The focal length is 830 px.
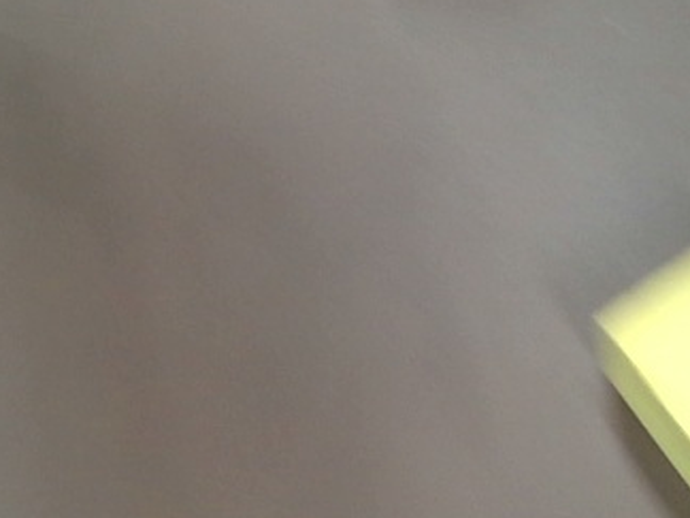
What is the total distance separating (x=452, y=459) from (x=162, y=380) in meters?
0.124

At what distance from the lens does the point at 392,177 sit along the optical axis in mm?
339

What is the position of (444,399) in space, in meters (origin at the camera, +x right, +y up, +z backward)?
(0.035, -0.051, -0.300)

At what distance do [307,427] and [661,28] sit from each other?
20.2 cm

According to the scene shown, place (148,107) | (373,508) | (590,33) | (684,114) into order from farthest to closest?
(148,107), (590,33), (684,114), (373,508)

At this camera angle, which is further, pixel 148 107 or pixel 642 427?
pixel 148 107

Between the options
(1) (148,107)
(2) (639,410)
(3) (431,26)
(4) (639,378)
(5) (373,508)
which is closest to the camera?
(4) (639,378)

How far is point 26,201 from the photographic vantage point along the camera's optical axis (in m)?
0.395

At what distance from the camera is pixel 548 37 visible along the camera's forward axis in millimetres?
341

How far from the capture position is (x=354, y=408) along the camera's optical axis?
0.308m

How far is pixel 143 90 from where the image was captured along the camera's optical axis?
0.397m

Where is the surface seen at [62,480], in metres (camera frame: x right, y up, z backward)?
(-0.119, -0.093, -0.333)

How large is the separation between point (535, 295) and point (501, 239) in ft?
0.084

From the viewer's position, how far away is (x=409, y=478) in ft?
0.962

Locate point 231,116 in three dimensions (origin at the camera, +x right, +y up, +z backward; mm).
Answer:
(-52, 64, -375)

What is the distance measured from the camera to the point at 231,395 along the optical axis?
32.5cm

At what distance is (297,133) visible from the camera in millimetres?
361

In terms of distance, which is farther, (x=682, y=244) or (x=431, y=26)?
(x=431, y=26)

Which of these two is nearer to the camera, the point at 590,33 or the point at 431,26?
the point at 590,33

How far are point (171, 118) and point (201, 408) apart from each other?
0.141m

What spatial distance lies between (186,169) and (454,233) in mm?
128

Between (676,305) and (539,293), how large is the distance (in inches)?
2.78

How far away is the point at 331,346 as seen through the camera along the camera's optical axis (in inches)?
12.61
